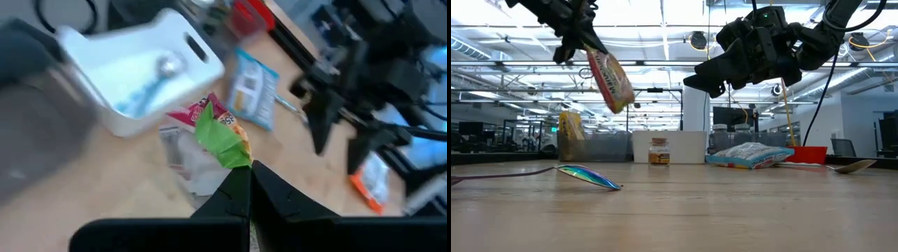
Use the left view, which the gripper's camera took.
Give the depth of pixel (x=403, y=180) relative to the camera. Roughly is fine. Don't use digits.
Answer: Sixty-seven centimetres
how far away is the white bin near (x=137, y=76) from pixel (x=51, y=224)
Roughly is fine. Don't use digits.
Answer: Twenty-four centimetres
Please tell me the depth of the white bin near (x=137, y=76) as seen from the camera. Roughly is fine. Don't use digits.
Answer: Thirty-eight centimetres
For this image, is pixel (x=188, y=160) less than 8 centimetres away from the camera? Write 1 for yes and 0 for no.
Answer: 0
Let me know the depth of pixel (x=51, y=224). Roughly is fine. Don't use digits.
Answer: Twenty-five centimetres
